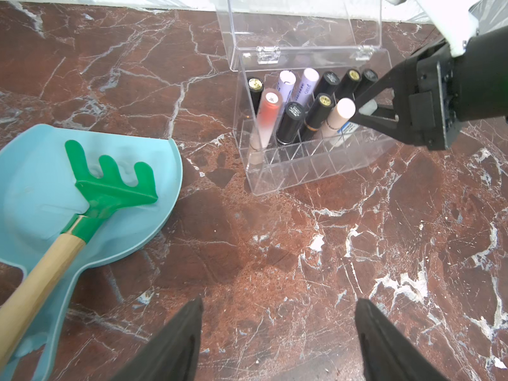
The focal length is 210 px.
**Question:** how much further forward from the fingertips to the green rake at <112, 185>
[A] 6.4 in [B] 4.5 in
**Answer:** B

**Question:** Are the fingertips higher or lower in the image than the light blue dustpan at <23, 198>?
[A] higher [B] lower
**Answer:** B

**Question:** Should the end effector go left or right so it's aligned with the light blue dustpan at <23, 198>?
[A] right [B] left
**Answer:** B

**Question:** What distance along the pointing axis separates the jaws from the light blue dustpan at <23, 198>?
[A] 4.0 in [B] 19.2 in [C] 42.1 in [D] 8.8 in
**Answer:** A

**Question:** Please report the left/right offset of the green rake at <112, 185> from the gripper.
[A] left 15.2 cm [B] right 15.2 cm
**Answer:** A

